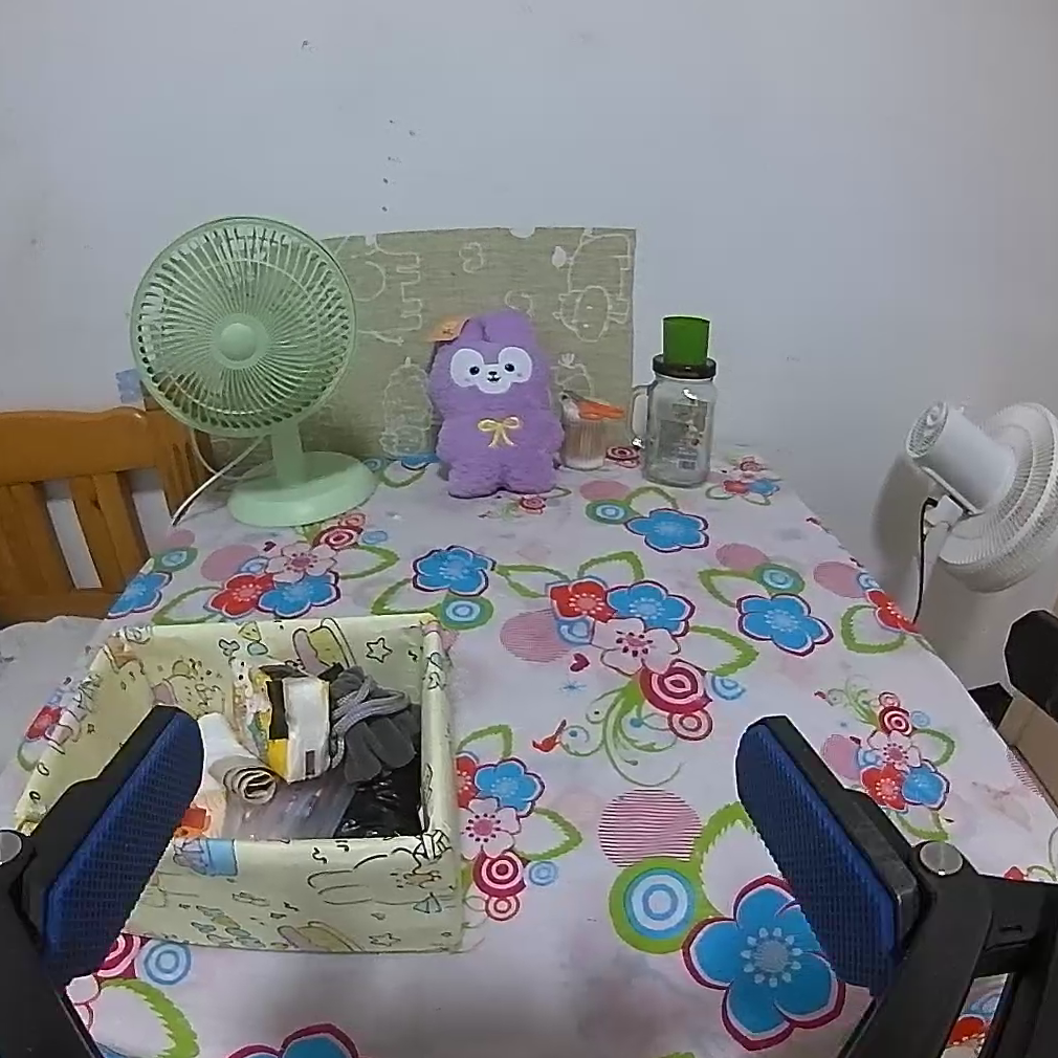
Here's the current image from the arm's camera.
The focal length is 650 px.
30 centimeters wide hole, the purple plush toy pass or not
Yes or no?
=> yes
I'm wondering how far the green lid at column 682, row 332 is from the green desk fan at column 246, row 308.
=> 44.5 centimeters
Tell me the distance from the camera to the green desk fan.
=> 53.5 centimeters
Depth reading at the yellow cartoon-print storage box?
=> 22.6 centimeters
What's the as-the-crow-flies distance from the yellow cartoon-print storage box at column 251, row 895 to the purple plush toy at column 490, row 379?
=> 58.4 centimeters
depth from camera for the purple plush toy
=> 70.3 centimeters
